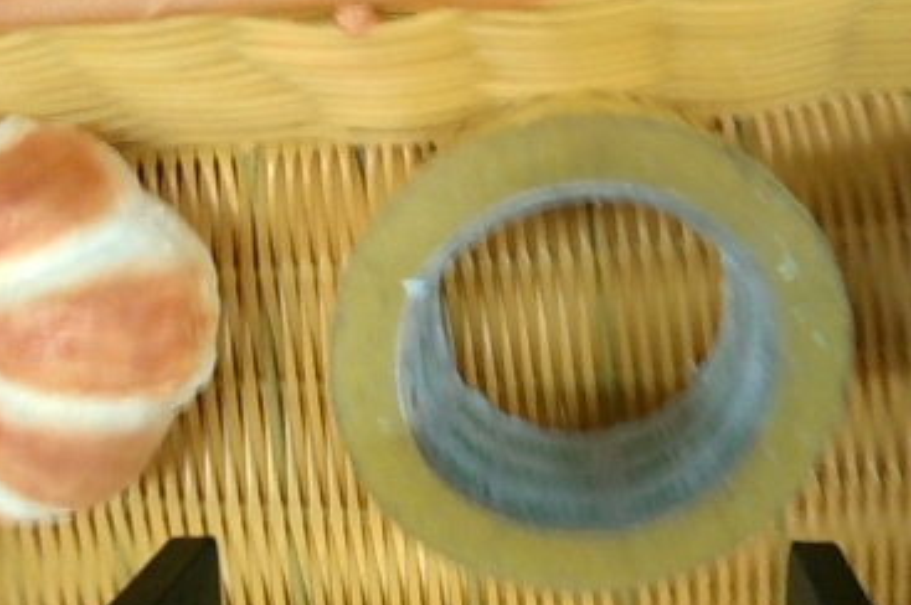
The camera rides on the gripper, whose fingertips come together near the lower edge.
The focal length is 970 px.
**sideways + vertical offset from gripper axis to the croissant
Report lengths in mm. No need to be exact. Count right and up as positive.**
-105, +39

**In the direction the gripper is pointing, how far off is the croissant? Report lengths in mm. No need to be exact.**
54

